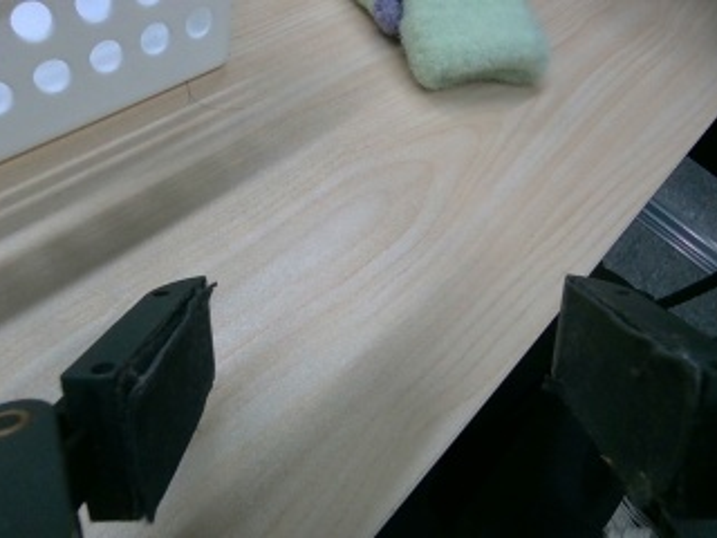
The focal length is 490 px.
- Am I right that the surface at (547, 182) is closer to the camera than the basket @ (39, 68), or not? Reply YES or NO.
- NO.
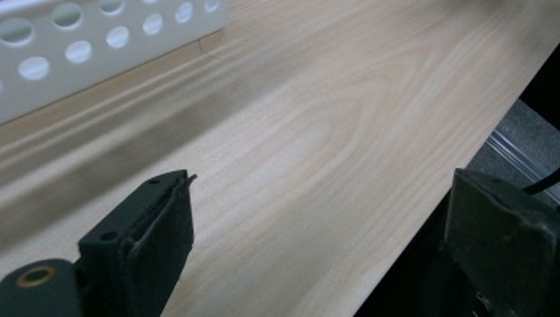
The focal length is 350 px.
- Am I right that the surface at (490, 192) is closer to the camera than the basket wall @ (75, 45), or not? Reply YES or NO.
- YES.
